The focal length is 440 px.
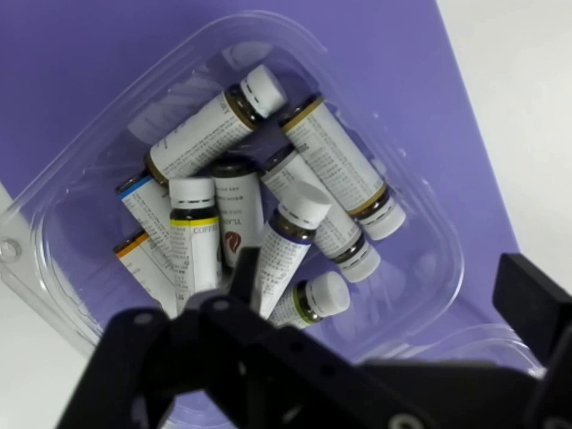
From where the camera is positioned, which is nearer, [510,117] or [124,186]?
[510,117]

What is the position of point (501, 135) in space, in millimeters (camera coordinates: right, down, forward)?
(109, -40, 217)

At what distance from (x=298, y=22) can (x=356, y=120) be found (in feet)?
0.181

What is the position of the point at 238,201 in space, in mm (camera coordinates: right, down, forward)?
(-24, -7, 219)

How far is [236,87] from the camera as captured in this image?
0.679 ft

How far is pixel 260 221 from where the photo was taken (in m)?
0.227

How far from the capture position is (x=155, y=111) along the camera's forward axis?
0.792 ft

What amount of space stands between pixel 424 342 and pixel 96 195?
0.218 m

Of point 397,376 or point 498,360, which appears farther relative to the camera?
point 498,360

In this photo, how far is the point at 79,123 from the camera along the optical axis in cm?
25.1

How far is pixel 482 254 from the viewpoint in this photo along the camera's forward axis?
24.0 centimetres

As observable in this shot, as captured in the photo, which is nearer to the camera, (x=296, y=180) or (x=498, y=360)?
(x=296, y=180)

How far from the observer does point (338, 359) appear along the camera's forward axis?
89 mm

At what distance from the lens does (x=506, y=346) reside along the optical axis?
25.8 centimetres

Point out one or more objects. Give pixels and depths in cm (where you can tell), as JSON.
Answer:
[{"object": "clear container", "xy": [415, 274]}, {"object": "purple mat", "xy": [410, 77], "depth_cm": 21.4}]

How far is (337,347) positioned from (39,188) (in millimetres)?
208

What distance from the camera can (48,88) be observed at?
0.810 ft

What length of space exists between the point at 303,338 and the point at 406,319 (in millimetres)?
185
